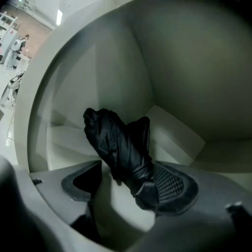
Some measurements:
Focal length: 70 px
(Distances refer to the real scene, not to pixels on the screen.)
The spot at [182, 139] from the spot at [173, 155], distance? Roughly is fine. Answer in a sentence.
The segment joining the spot at [182, 139] and the spot at [173, 155] has a length of 0.08 m.
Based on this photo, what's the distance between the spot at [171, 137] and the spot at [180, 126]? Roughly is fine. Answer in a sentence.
Taking depth into account, the spot at [171, 137] and the spot at [180, 126] are 0.07 m apart.
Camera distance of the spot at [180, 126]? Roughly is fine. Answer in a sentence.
From the lens, the spot at [180, 126] is about 0.29 m away.
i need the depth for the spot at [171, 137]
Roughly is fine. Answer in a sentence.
The spot at [171, 137] sits 0.29 m from the camera.
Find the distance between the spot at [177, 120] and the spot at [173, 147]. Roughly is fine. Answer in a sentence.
The direct distance between the spot at [177, 120] and the spot at [173, 147] works out to 0.12 m.
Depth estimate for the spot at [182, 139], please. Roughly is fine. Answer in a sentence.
Along the camera's viewing axis, the spot at [182, 139] is 0.27 m out.
